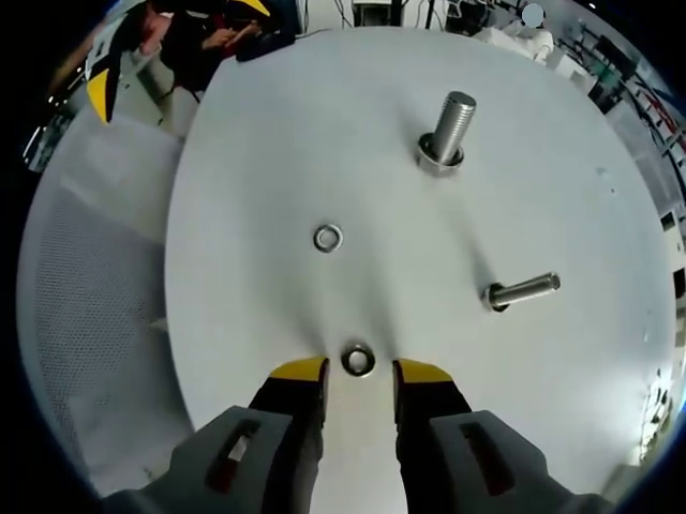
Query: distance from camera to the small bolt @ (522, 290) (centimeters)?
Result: roughly 9.4 cm
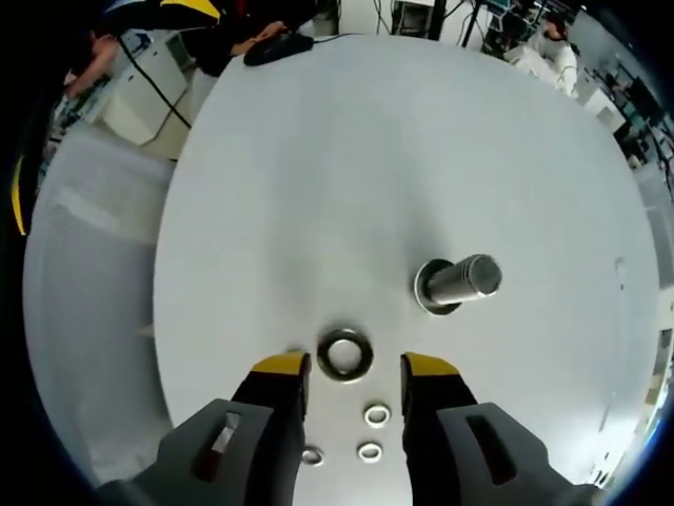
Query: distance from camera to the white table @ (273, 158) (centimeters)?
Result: roughly 17.2 cm
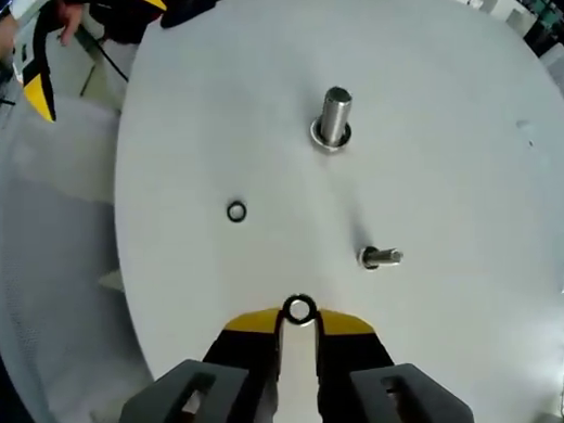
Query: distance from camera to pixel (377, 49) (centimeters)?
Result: roughly 23.0 cm
